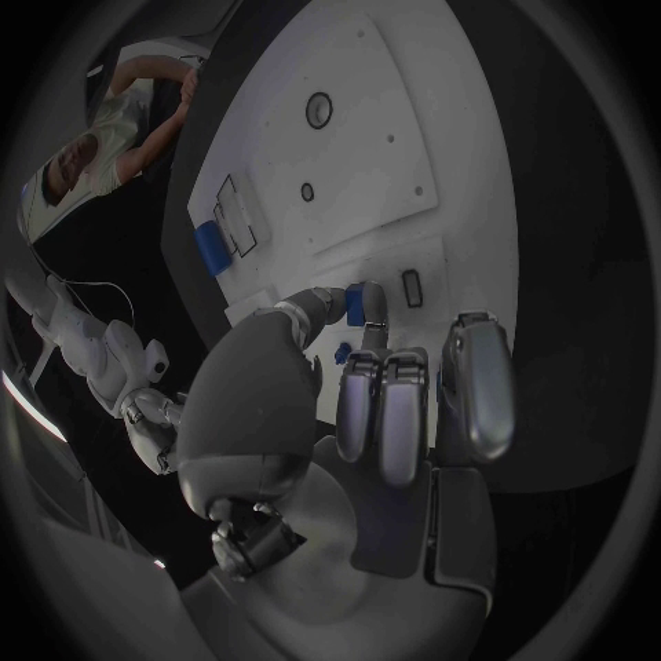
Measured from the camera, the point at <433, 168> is 89 millimeters away.
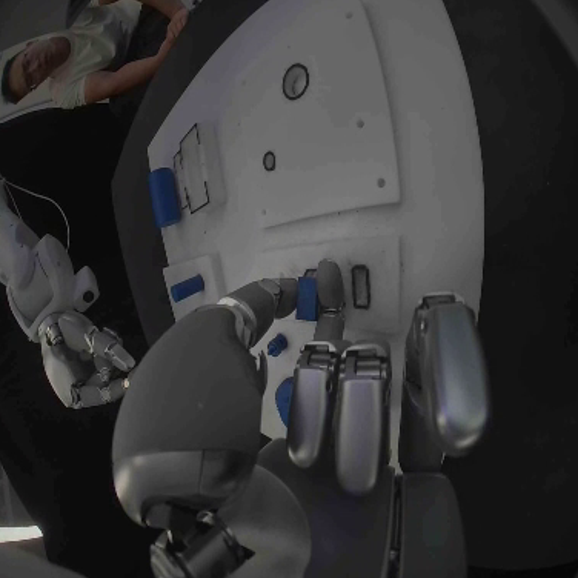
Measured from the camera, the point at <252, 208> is 181 millimeters away.
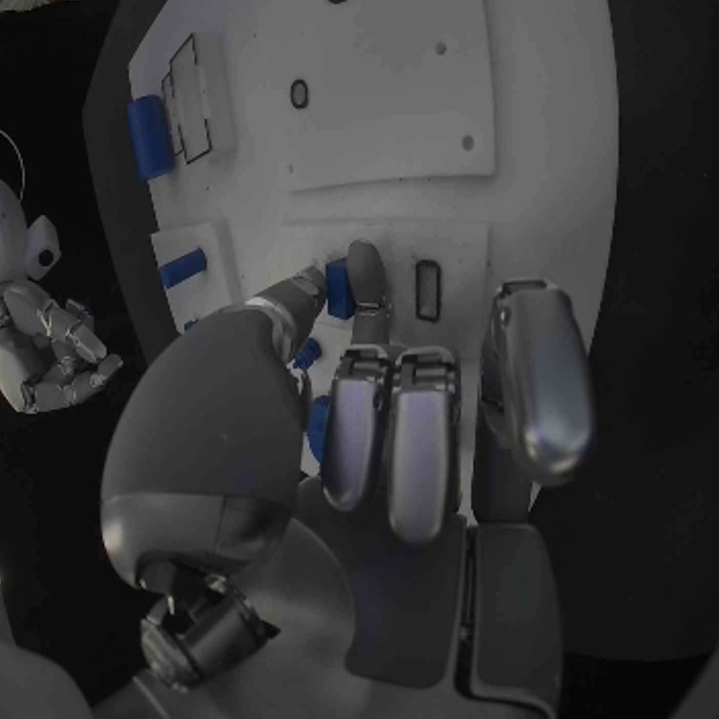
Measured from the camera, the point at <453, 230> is 107 millimeters away.
